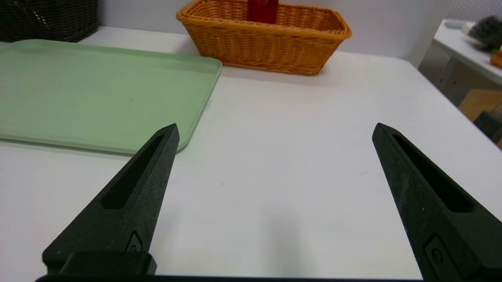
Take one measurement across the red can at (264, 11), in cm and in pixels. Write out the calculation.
Actual size ≈ 5.4 cm
Edges: (247, 11), (277, 12)
Size in the image = sqrt((277 - 247)^2 + (12 - 11)^2) = 30 px
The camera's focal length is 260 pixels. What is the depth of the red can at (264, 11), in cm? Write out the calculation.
Depth = focal length * actual size / size in the image = 260 * 5.4 / 30 = 46.8 cm
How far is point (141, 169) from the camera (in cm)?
8.9
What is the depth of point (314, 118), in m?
0.358
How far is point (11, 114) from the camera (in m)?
0.307
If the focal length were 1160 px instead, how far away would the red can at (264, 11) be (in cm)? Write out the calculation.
Depth = focal length * actual size / size in the image = 1160 * 5.4 / 30 = 208.8 cm
